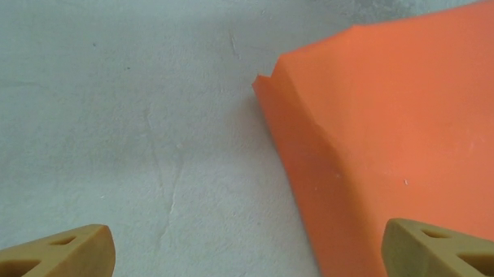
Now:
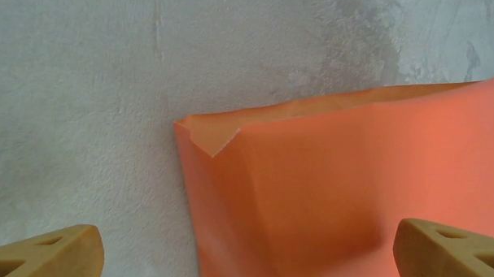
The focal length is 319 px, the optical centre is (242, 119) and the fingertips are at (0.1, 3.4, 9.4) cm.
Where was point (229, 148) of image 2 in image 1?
[276, 67]
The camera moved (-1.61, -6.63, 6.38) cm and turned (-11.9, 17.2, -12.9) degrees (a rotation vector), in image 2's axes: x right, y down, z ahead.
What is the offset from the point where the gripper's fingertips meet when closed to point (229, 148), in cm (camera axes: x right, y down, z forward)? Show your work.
Match in image 1: (276, 67)
Lens distortion: small
Corrected for the turn = (276, 67) rotated by (11.9, -17.2, 12.9) degrees = (198, -7)
Shift in y = -7 - 148 = -155 px
Pixels from centre = -7 - 119 = -126 px
Depth = (focal length * move down - pixels from centre * move ahead) / shift = (319 * (-6.63) - (-126) * 6.38) / (-155) = (-2114.97 - (-803.88)) / (-155) = -1311.09 / (-155) = 8.5 cm
Right of the camera = (x - centre x) * depth / focal length = (229 - 242) * 8.5 / 319 = -0.3 cm
Down from the camera = (y - centre y) * depth / focal length = (148 - 119) * 8.5 / 319 = 0.8 cm
From the fingertips = (right, down, depth) - fingertips = (-0.3, 0.8, 8.5) - (0.1, 3.4, 9.4) = (-0.4, -2.6, -0.9) cm
Would closing now pinch that exact spot? no
